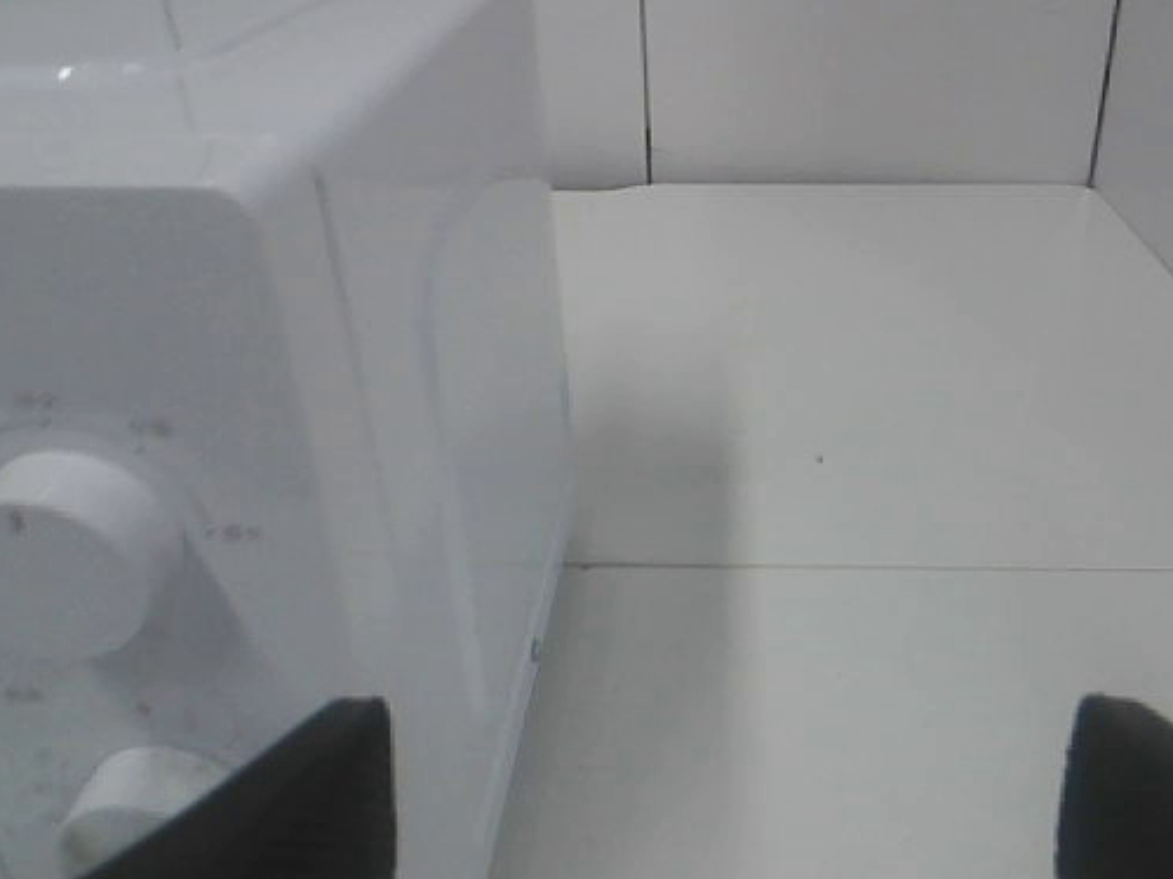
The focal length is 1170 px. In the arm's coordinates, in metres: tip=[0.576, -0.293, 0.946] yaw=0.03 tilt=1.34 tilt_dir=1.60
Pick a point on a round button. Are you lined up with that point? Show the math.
Round button: pixel (78, 544)
Where the gripper would land if lowered vertically: below the image
Error right in the image: about -0.112 m
Error up in the image: about 0.085 m
Image right, in the arm's axes = (cos(yaw), sin(yaw)) = (cos(0.03), sin(0.03)) = (1.000, 0.030)
Image up, in the arm's axes = (-sin(yaw), cos(yaw)) = (-0.030, 1.000)
Move = error right * image right + error up * image up = -0.112 * (1.000, 0.030) + 0.085 * (-0.030, 1.000) = (-0.115, 0.082) m
New position = tip + move = (0.576, -0.293) + (-0.115, 0.082) = (0.461, -0.211) m
Distance to move = sqrt((-0.115)^2 + 0.082^2) = 0.141 m
Lined up (within 0.02 m)? 0.141 >= 0.02, so no
